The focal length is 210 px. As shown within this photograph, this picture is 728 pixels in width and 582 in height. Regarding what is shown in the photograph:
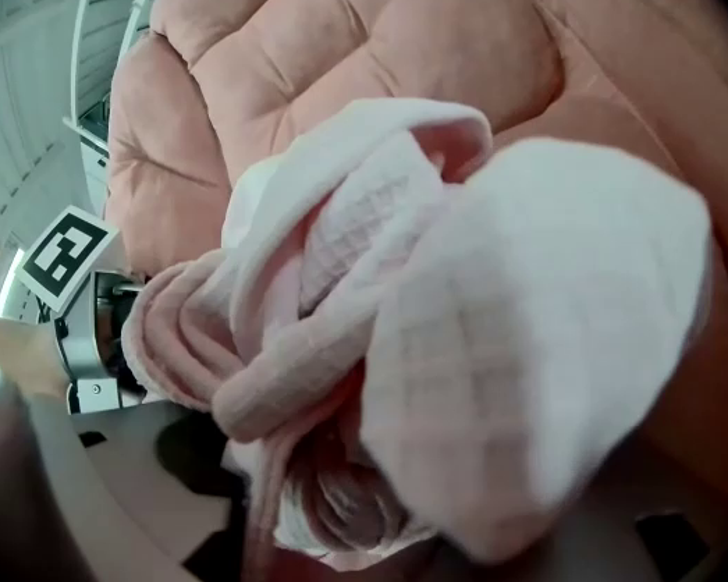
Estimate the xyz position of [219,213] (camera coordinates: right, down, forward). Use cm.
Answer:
(-17.8, -9.5, 21.7)

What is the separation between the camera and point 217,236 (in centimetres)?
21.2

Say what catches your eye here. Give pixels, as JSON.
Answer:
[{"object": "cloth", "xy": [465, 327]}]

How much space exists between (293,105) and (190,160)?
15.2 centimetres

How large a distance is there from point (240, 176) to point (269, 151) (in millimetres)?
51

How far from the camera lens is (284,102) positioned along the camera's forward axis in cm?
17.3

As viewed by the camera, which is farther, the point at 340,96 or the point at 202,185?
the point at 202,185

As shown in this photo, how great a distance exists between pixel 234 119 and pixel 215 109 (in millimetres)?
44

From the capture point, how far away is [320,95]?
0.15 m

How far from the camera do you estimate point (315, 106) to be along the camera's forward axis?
159 mm

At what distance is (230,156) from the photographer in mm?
203

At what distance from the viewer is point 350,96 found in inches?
5.40

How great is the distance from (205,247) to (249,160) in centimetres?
11.2

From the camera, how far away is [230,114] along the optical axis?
174 millimetres

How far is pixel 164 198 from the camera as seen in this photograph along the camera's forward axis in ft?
0.58

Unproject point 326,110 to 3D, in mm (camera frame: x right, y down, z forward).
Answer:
(-32, -164, 153)
